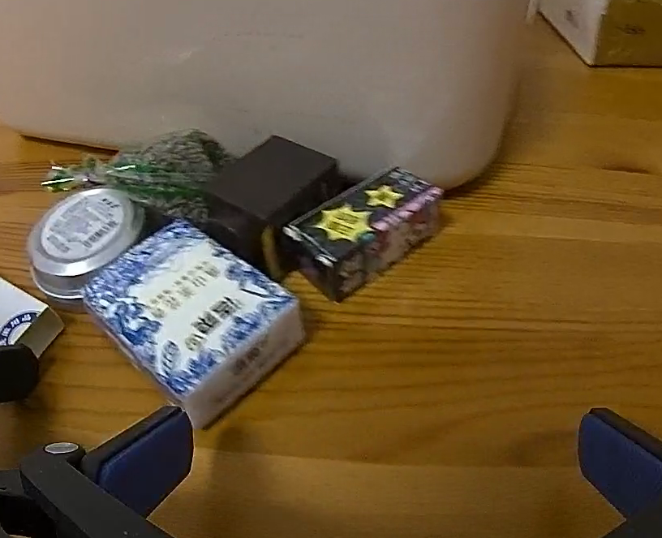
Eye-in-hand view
(1) Which is closer: the point at (560,25), the point at (385,182)?
Solution: point at (385,182)
(2) Can you tell how far the point at (130,483) is from the camera (mm)? Digits only.
Solution: 101
(3) which of the point at (212,347) and the point at (264,69) does the camera see from farther away
Solution: point at (264,69)
